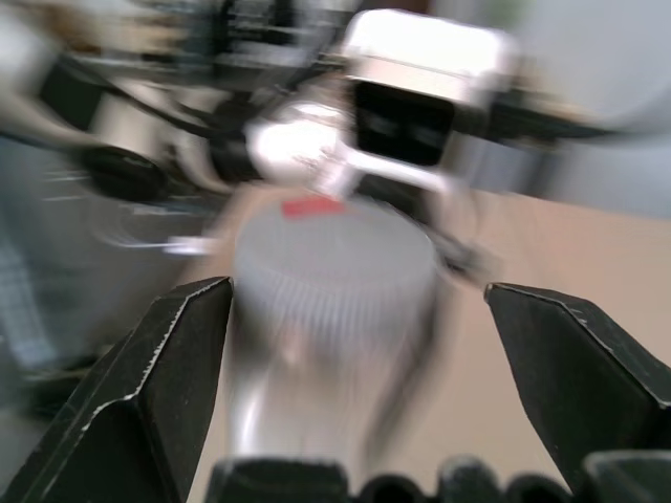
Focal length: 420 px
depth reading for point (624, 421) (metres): 0.062
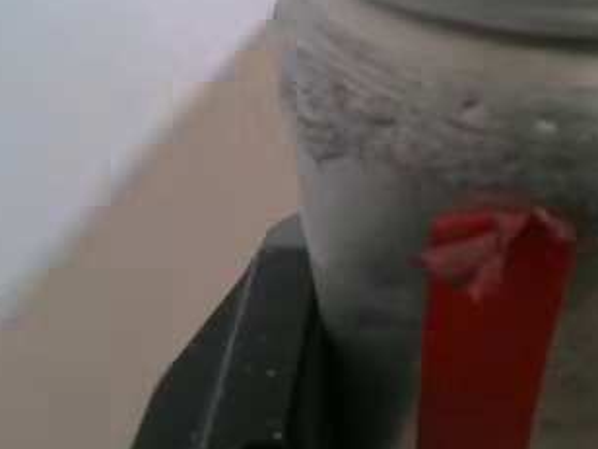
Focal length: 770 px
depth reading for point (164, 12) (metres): 0.524
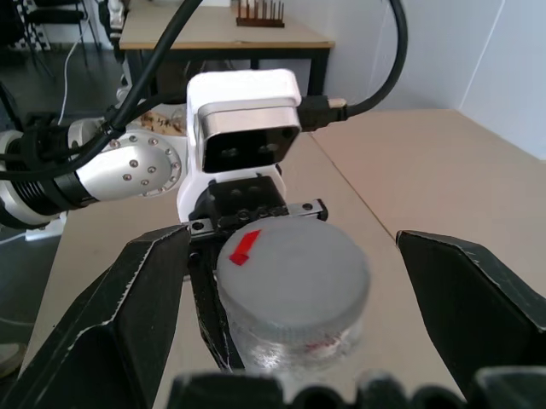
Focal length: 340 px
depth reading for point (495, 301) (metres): 0.064
